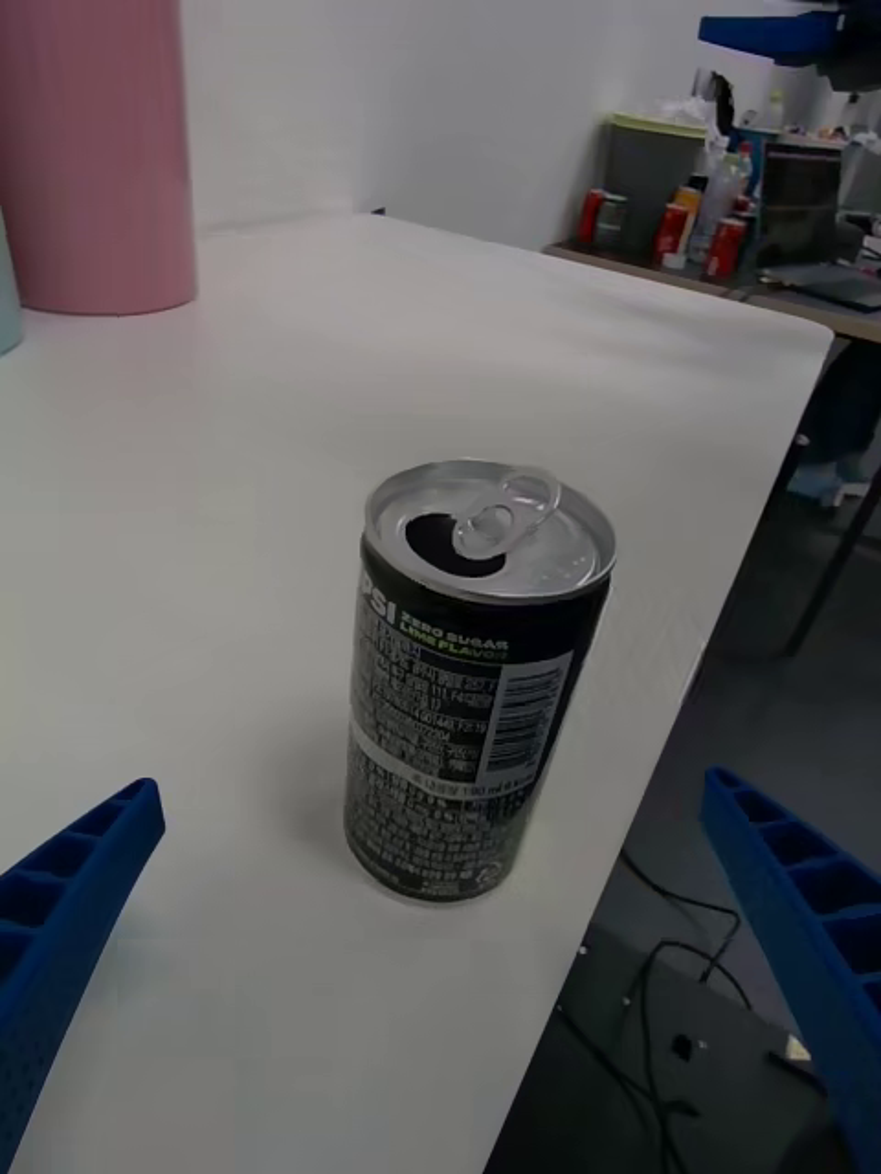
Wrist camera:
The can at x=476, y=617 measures 0.048 metres across.
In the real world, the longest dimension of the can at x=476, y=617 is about 0.110 metres.
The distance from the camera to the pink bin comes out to 0.454 metres.
